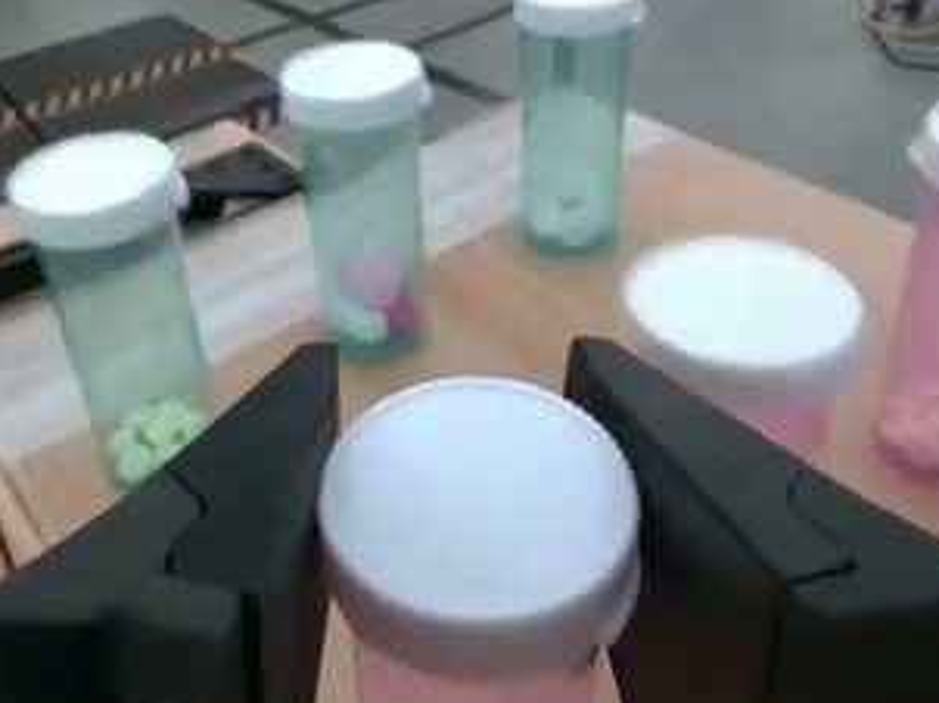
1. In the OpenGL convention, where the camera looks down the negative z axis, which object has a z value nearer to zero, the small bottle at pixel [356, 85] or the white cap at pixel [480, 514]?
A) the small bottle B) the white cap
B) the white cap
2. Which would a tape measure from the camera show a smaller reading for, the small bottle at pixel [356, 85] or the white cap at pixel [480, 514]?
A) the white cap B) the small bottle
A) the white cap
